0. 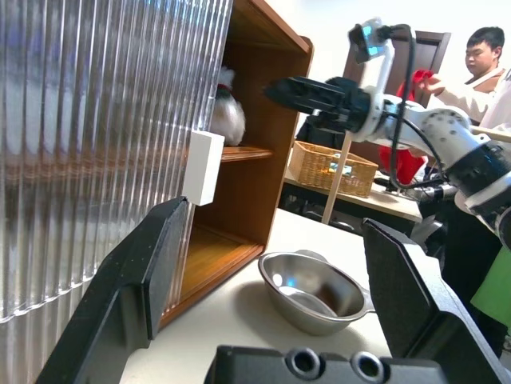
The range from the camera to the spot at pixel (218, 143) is 264 millimeters.
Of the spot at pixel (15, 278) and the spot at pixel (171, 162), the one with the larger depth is the spot at pixel (171, 162).
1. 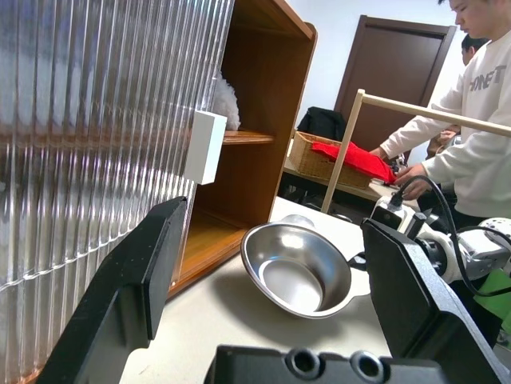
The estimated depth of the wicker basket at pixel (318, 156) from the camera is 1139 millimeters.
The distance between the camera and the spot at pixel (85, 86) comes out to 173 millimeters.
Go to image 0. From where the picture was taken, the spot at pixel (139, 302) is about 70 millimeters away.
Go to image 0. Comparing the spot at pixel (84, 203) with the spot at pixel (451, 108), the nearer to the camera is the spot at pixel (84, 203).
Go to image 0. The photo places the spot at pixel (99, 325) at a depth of 62 millimeters.
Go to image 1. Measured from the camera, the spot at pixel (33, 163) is 162 millimeters away.
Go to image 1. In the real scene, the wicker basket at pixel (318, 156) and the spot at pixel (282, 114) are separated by 697 millimeters, point to point.
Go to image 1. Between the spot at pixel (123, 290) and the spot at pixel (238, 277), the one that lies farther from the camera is the spot at pixel (238, 277).
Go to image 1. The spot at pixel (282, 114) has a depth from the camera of 468 millimeters.
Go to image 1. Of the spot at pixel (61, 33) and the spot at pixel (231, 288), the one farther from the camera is the spot at pixel (231, 288).
